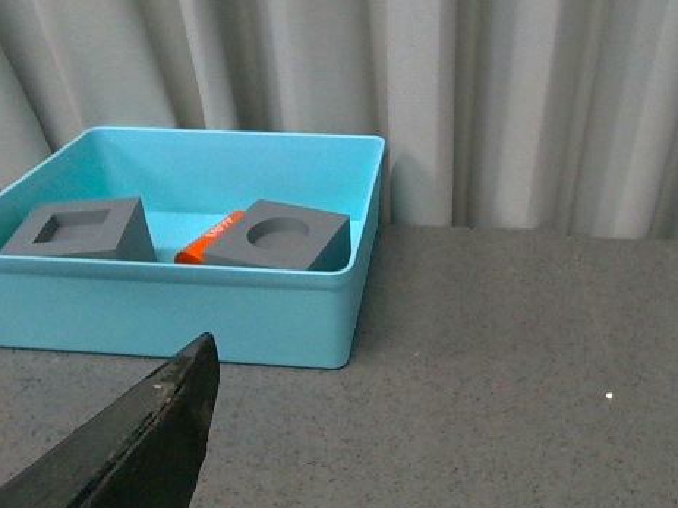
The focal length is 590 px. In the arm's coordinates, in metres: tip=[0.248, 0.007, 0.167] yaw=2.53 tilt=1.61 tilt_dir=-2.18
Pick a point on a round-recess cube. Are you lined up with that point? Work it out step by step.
Round-recess cube: pixel (278, 237)
Spot straight below the gripper: below the image
Gap right in the image: about -0.114 m
Gap up in the image: about 0.349 m
Image right, in the arm's axes = (cos(yaw), sin(yaw)) = (cos(2.53), sin(2.53)) = (-0.819, 0.574)
Image up, in the arm's axes = (-sin(yaw), cos(yaw)) = (-0.574, -0.819)
Move = gap right * image right + gap up * image up = -0.114 * (-0.819, 0.574) + 0.349 * (-0.574, -0.819) = (-0.107, -0.351) m
Goal = tip + move = (0.248, 0.007) + (-0.107, -0.351) = (0.141, -0.344) m
Distance to move = sqrt((-0.107)^2 + (-0.351)^2) = 0.367 m
Lined up (within 0.02 m)? 0.367 >= 0.02, so no
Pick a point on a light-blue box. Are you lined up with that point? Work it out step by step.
Light-blue box: pixel (176, 308)
Spot straight below the gripper: below the image
Gap right in the image: about -0.177 m
Gap up in the image: about 0.269 m
Image right, in the arm's axes = (cos(yaw), sin(yaw)) = (cos(2.53), sin(2.53)) = (-0.819, 0.574)
Image up, in the arm's axes = (-sin(yaw), cos(yaw)) = (-0.574, -0.819)
Move = gap right * image right + gap up * image up = -0.177 * (-0.819, 0.574) + 0.269 * (-0.574, -0.819) = (-0.009, -0.322) m
Goal = tip + move = (0.248, 0.007) + (-0.009, -0.322) = (0.239, -0.315) m
Distance to move = sqrt((-0.009)^2 + (-0.322)^2) = 0.322 m
Lined up (within 0.02 m)? 0.322 >= 0.02, so no
